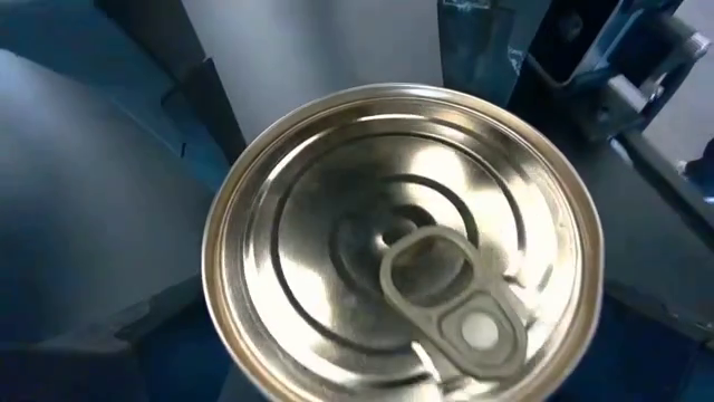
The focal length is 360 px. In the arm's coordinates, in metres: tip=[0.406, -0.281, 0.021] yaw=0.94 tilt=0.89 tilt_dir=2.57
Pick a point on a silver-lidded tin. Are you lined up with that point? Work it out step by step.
Silver-lidded tin: at (397, 163)
Going straight down, the gripper lands at: (393, 267)
Gap right in the image ≈ 0.001 m
Gap up in the image ≈ 0.014 m
Image right, in the arm's axes = (cos(yaw), sin(yaw)) = (cos(0.94), sin(0.94)) = (0.590, 0.808)
Image up, in the arm's axes = (-sin(yaw), cos(yaw)) = (-0.808, 0.590)
Move = gap right · image right + gap up · image up = 0.001 · (0.590, 0.808) + 0.014 · (-0.808, 0.590) = (-0.011, 0.009) m
New position = tip + move = (0.406, -0.281) + (-0.011, 0.009) = (0.395, -0.272) m
Distance to move = √((-0.011)² + 0.009²) = 0.014 m
Lined up (within 0.02 m)? 0.014 < 0.02, so yes
